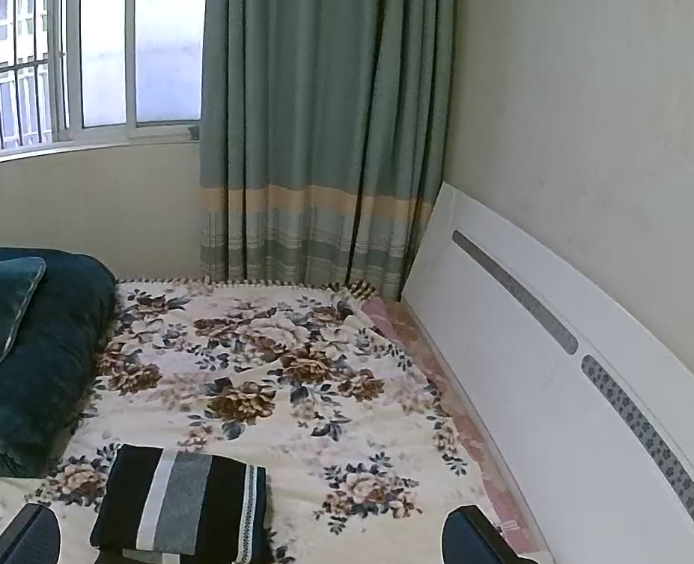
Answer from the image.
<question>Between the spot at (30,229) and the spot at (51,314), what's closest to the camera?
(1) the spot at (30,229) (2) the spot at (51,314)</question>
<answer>2</answer>
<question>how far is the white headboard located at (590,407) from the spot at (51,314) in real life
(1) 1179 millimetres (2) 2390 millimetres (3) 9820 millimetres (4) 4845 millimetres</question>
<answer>1</answer>
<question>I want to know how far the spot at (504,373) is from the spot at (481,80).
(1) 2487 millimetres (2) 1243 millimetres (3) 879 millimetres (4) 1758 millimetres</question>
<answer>3</answer>
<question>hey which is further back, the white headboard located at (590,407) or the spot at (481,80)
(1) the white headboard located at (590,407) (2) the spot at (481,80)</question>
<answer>2</answer>
